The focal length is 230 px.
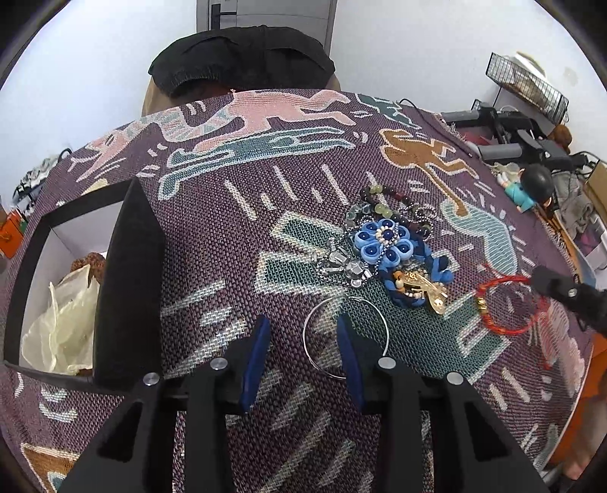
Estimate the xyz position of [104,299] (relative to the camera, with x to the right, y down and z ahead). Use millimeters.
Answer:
(-81, 16, 68)

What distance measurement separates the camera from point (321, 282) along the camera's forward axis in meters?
0.149

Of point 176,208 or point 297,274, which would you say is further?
point 176,208

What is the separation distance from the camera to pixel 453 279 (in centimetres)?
15.9

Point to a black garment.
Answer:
(243, 57)

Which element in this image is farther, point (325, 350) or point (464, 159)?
point (464, 159)

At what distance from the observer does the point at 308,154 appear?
235mm

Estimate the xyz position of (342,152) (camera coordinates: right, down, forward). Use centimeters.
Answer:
(4.4, -12.2, 24.4)

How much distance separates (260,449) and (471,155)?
49.3 centimetres

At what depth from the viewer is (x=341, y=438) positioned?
0.095 m

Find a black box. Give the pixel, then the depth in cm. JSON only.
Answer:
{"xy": [129, 281], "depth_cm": 9.2}

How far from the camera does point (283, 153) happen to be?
23.1 cm

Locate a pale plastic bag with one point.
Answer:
(61, 334)

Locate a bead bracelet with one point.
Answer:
(395,201)

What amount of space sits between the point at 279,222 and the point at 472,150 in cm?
42.8

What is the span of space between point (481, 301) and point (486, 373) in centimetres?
6.1

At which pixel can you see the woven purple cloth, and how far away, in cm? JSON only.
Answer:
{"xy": [213, 235], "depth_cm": 16.2}

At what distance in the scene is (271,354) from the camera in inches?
4.72

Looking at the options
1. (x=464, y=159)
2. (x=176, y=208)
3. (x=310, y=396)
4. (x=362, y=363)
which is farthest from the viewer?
(x=464, y=159)

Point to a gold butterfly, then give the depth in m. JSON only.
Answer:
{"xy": [429, 288], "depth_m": 0.139}

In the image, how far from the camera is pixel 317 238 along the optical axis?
0.169m

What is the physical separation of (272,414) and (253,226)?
0.420 feet

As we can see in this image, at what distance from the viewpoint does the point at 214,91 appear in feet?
1.310
